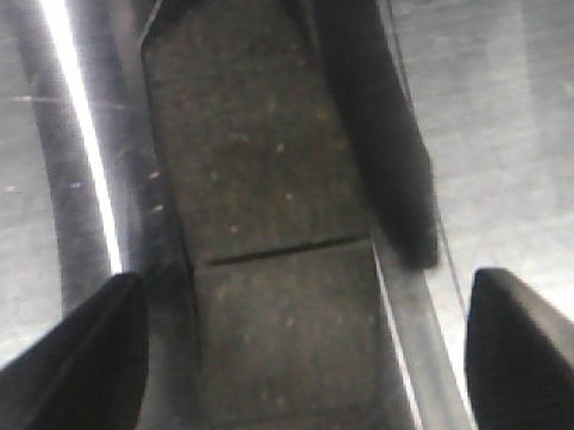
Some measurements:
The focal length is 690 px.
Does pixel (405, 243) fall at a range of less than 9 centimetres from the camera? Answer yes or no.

no

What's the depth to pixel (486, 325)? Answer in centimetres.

approximately 11.2 centimetres

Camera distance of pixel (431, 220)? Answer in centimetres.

approximately 14.6 centimetres

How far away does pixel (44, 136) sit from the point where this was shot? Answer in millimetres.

approximately 139 millimetres

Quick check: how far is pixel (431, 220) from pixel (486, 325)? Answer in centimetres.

approximately 3.8 centimetres

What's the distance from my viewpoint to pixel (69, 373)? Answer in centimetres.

approximately 8.7 centimetres

